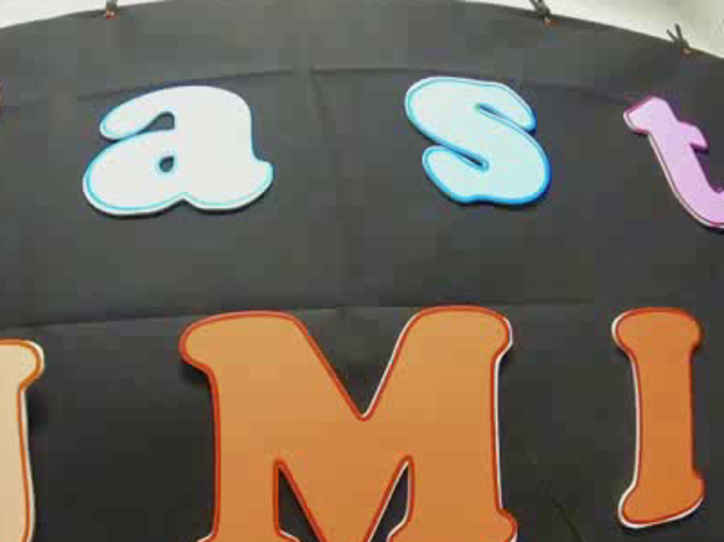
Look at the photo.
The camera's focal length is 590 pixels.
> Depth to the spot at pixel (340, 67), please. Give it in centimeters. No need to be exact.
Its depth is about 84 cm.
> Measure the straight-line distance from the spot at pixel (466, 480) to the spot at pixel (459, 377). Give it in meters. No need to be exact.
I get 0.13 m.
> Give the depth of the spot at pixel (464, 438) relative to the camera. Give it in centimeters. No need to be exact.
It's about 62 cm away.
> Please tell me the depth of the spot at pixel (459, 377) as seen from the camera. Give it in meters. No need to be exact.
Looks like 0.65 m.
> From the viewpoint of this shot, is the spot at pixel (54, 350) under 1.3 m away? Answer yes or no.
yes
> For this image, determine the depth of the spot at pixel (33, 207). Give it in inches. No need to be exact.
About 28 in from the camera.
